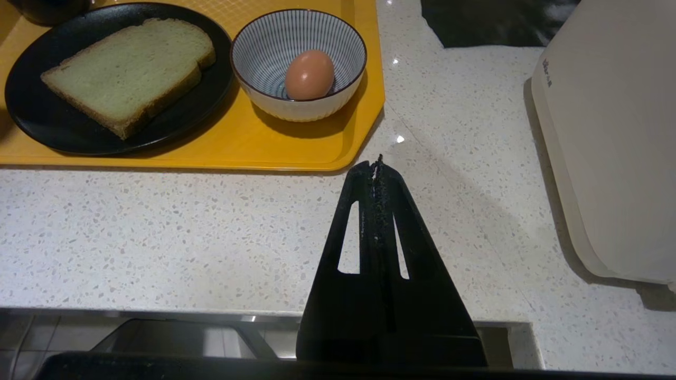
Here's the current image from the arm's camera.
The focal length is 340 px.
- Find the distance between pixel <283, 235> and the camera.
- Roughly 27.3 cm from the viewpoint.
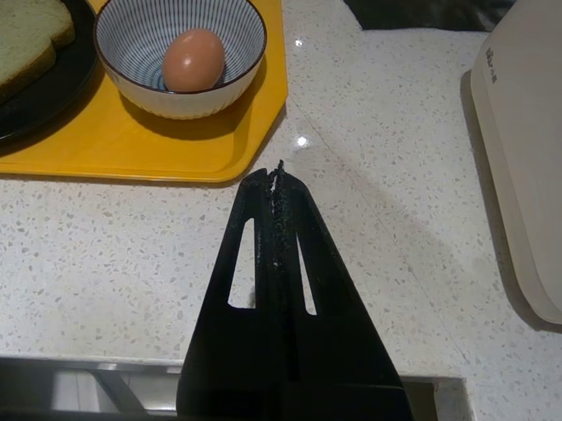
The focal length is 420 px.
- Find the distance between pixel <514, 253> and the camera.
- Roughly 28.2 cm from the viewpoint.
